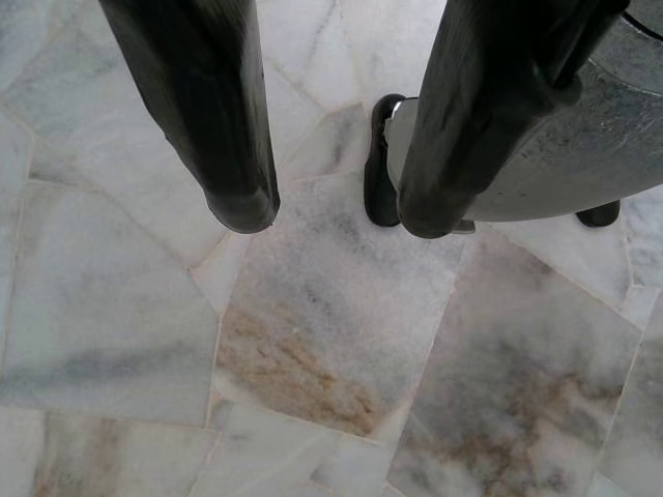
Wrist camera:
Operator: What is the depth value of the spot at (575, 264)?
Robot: Estimated at 0.63 metres.
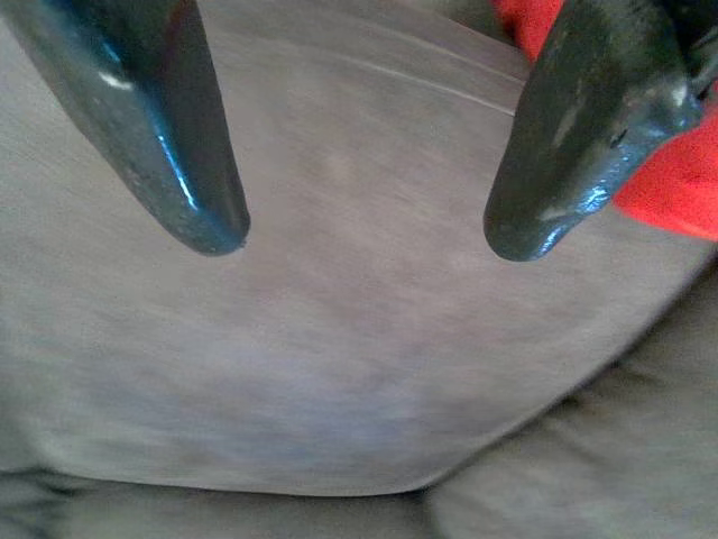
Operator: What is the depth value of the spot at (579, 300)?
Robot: Estimated at 0.32 metres.
